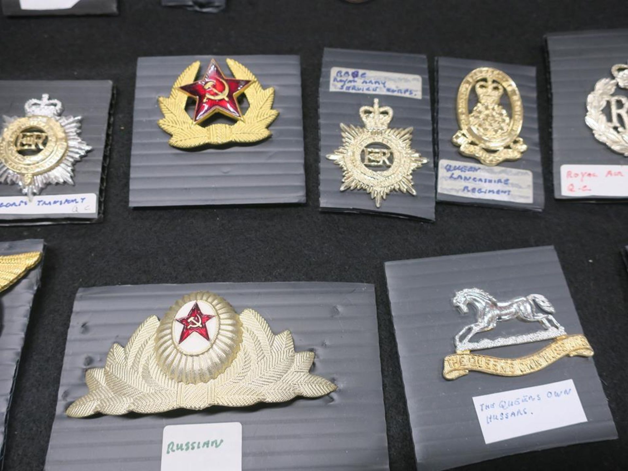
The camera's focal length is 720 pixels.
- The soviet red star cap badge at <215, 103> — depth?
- about 27.0 cm
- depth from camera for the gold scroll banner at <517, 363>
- about 23.6 cm
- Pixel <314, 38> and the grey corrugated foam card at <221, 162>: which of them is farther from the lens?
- pixel <314, 38>
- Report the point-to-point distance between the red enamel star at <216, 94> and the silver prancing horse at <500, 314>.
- about 13.2 cm
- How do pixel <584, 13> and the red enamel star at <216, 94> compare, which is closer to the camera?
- the red enamel star at <216, 94>
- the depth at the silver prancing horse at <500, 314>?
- about 24.3 cm
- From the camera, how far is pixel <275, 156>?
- about 26.8 cm
